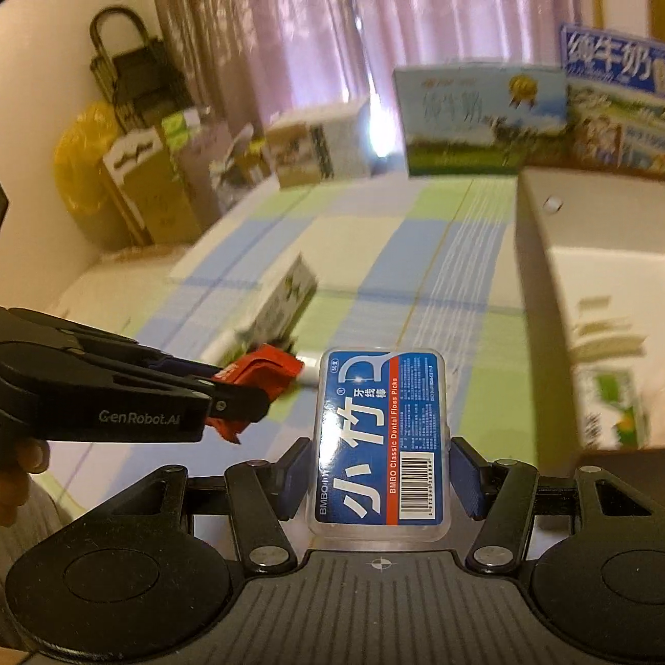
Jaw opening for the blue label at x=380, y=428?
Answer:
1.7 inches
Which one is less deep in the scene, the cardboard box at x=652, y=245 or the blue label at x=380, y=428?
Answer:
the blue label
